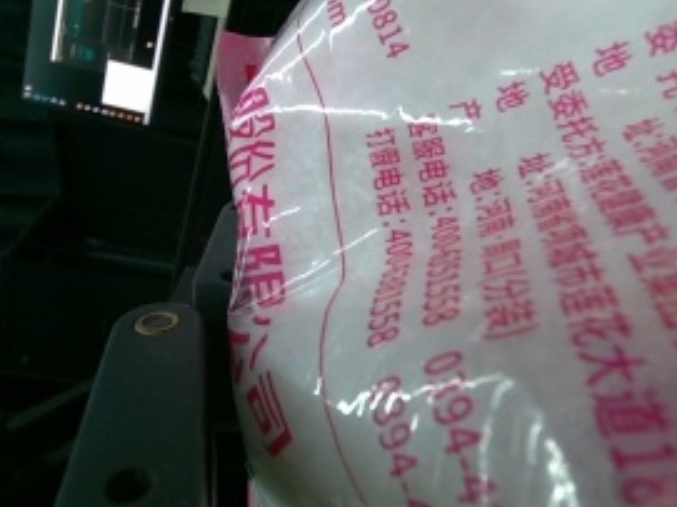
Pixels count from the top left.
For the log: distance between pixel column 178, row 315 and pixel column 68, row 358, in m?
1.723 metres.
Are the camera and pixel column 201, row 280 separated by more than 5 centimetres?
Yes.
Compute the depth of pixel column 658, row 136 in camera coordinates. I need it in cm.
7.9 centimetres.
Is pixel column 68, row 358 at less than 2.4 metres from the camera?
Yes.
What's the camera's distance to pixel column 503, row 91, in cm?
9.1 centimetres.
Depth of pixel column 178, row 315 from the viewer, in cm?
8.2 centimetres.
